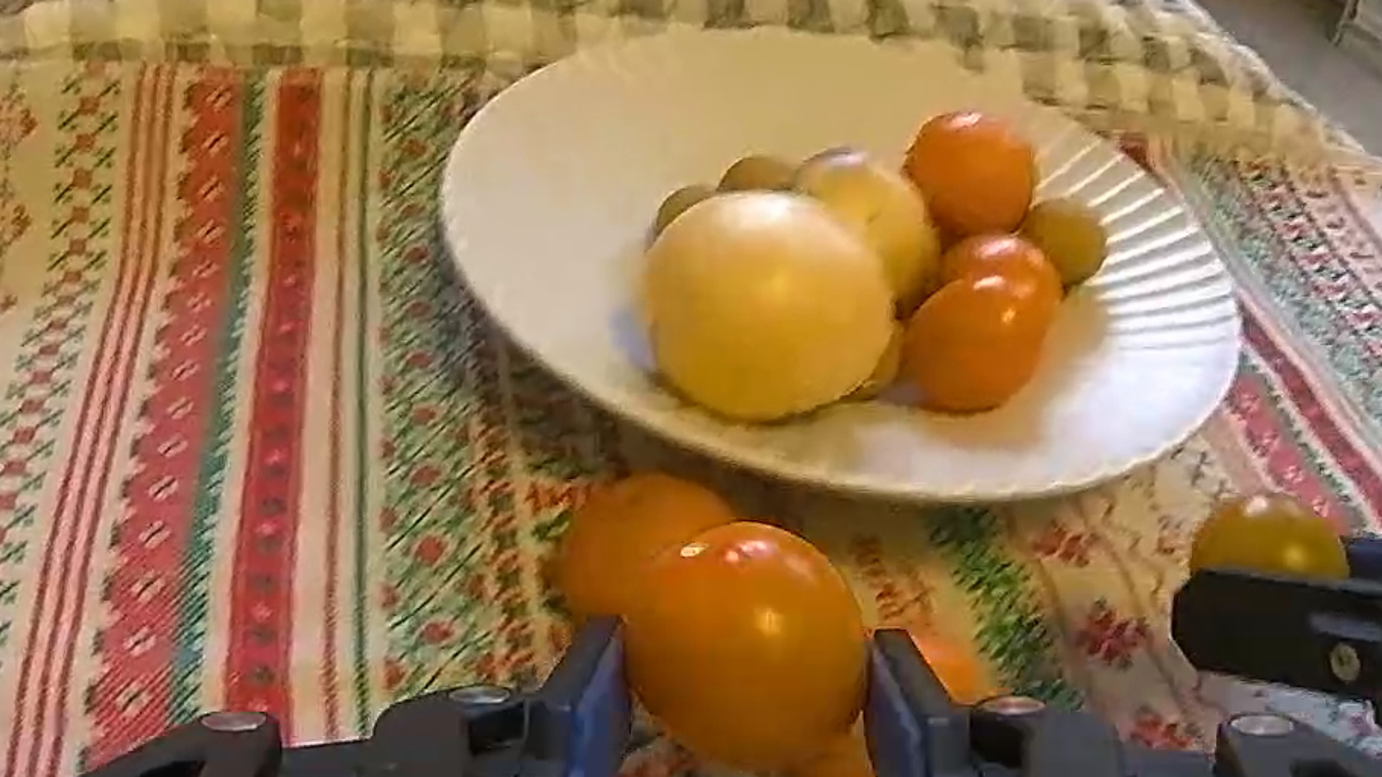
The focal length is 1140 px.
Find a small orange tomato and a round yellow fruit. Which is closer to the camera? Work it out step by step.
Small orange tomato: pixel (976, 341), depth ≈ 26.4 cm
Round yellow fruit: pixel (765, 300), depth ≈ 23.2 cm
Comparison: 23.2 < 26.4
Closer to the camera: round yellow fruit
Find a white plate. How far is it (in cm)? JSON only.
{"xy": [563, 169], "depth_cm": 31.3}
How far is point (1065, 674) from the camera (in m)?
0.244
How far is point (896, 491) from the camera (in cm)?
21.7
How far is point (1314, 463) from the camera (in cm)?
32.5
